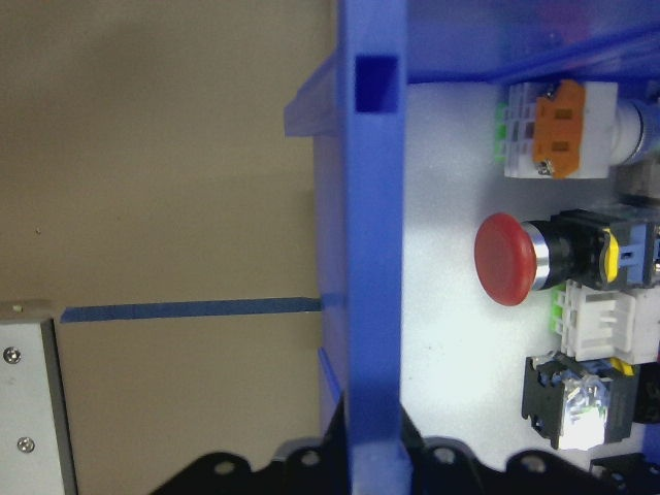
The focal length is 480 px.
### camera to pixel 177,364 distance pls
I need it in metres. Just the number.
0.309

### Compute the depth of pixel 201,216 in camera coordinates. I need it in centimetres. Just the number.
29.7

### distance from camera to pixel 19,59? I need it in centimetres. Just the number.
27.8

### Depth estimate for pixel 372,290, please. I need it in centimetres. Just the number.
9.3

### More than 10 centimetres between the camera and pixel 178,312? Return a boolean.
true

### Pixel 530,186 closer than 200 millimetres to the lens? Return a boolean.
false

